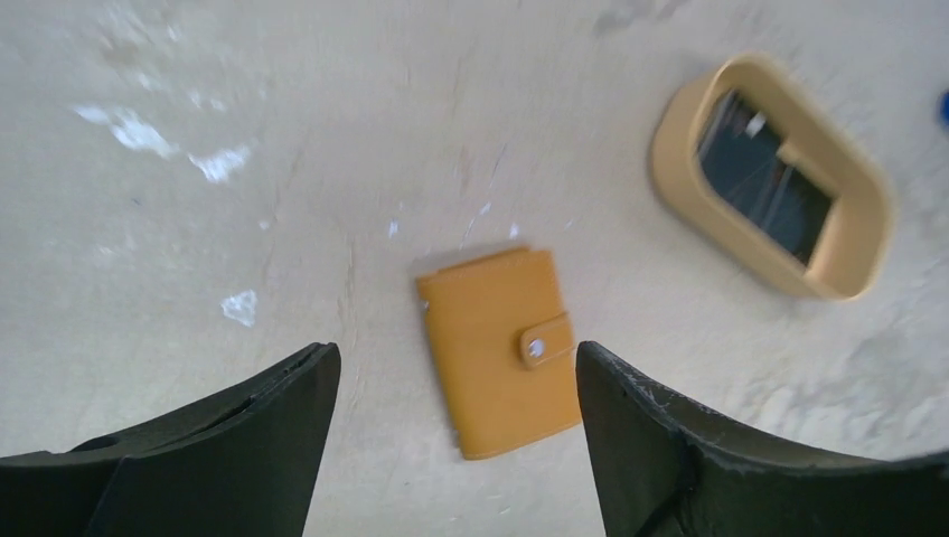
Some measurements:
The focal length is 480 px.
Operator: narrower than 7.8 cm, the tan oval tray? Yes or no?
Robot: no
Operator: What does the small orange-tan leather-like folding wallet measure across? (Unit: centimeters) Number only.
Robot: 8
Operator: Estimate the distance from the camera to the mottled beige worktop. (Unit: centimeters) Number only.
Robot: 24
